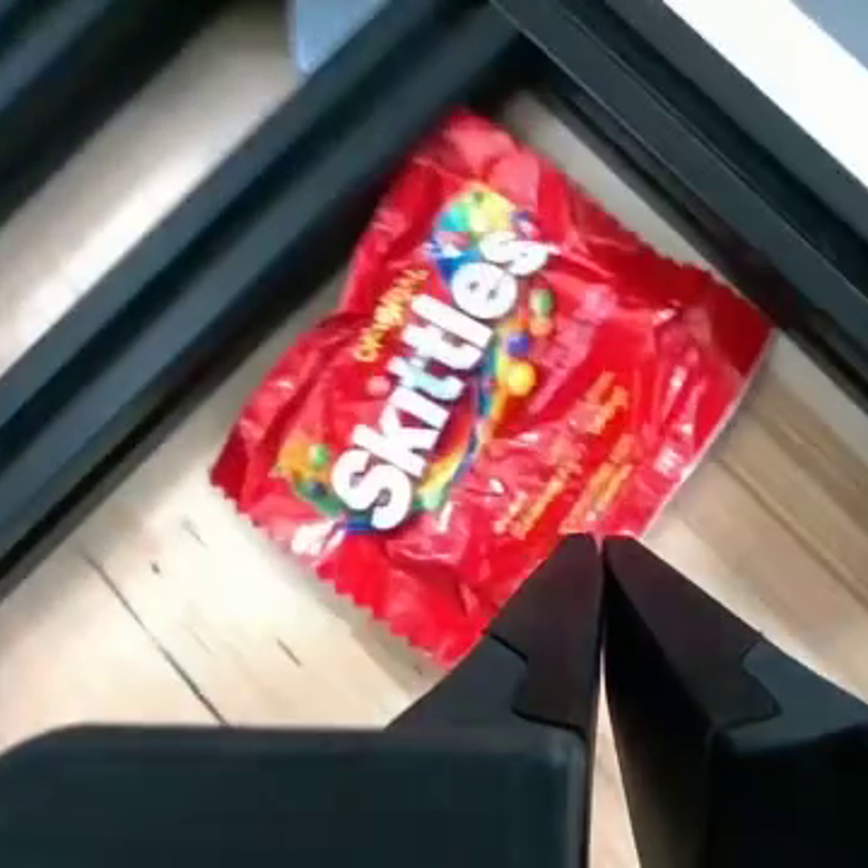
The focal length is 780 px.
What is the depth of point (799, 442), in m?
0.138
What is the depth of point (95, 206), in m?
0.150
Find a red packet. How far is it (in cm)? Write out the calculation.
Pixel: (490, 384)
Endpoints: (352, 599), (614, 220)
Size in pixels = √((614 - 352)² + (599 - 220)²) = 461 px
Actual size ≈ 8.0 cm
Distance = focal length · actual size / size in pixels = 780 · 8.0 / 461 = 13.5 cm
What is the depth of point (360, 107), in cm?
12.9
